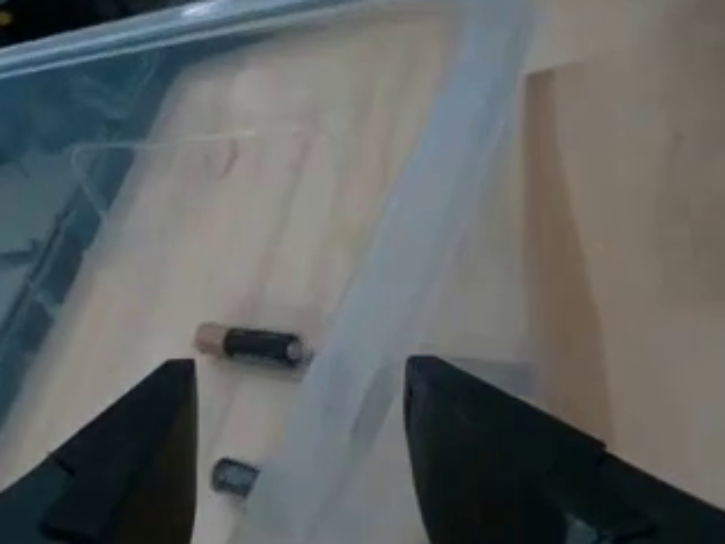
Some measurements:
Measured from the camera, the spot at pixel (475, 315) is 30.2 cm away.
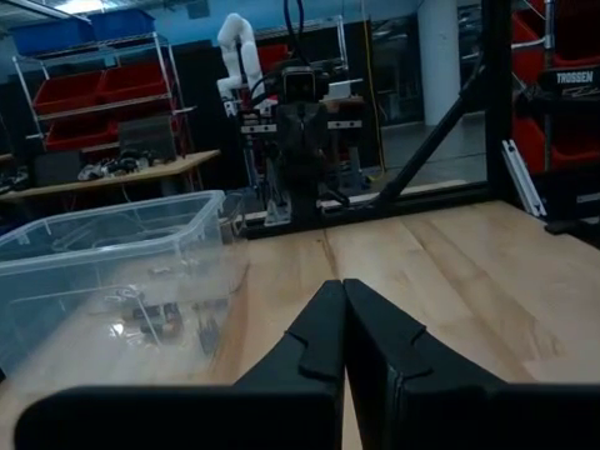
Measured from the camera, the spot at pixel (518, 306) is 42.7 cm away.
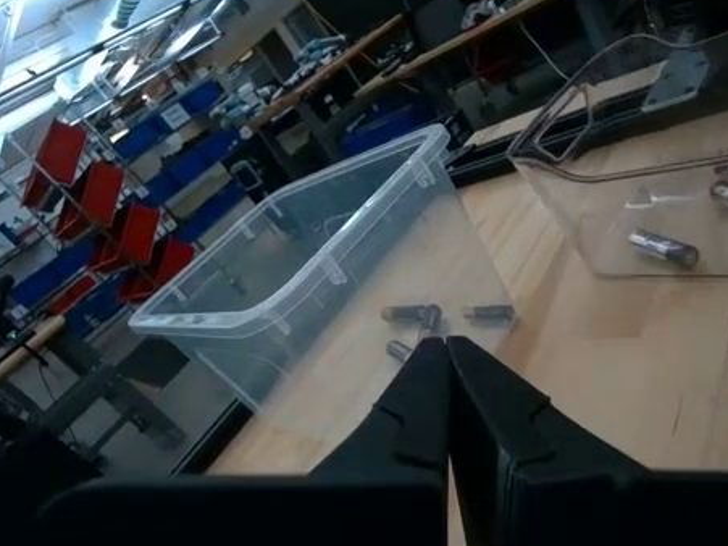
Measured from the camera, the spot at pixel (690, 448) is 23.0 cm away.
